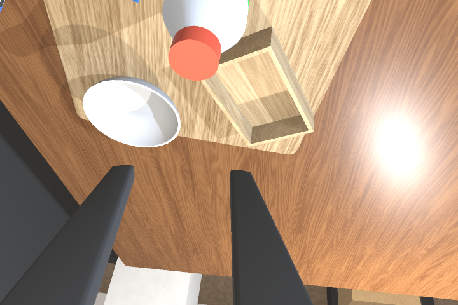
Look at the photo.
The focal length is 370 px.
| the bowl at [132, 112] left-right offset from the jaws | 3.9 inches left. |
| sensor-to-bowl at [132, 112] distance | 18.5 inches. |
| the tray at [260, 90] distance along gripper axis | 11.0 inches. |
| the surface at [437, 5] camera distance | 12.4 inches. |
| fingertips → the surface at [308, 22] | 10.5 inches. |
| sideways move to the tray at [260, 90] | 2.3 inches right. |
